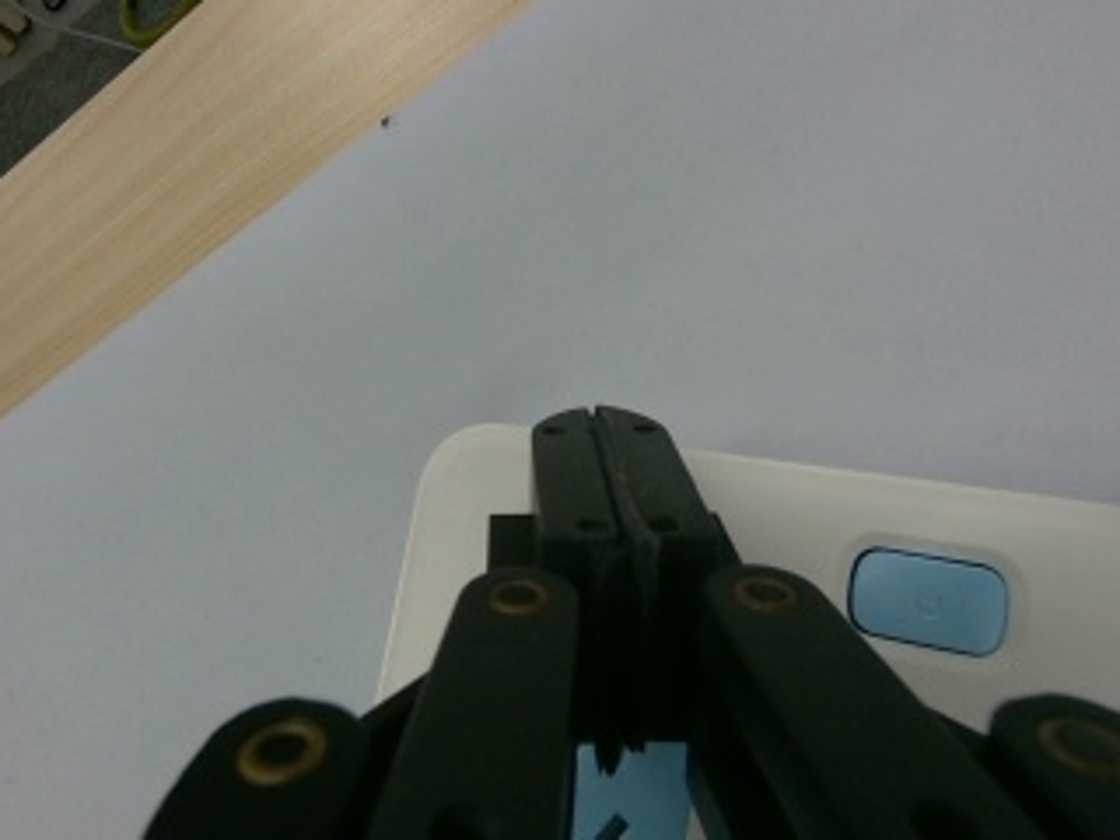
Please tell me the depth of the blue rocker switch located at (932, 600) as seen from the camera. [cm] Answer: 9.6 centimetres.
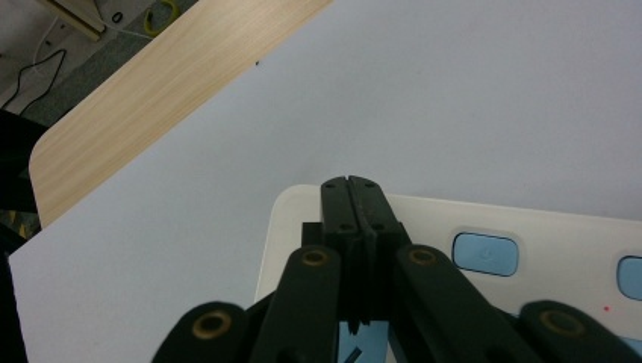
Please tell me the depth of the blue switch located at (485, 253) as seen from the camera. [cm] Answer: 9.9 centimetres.
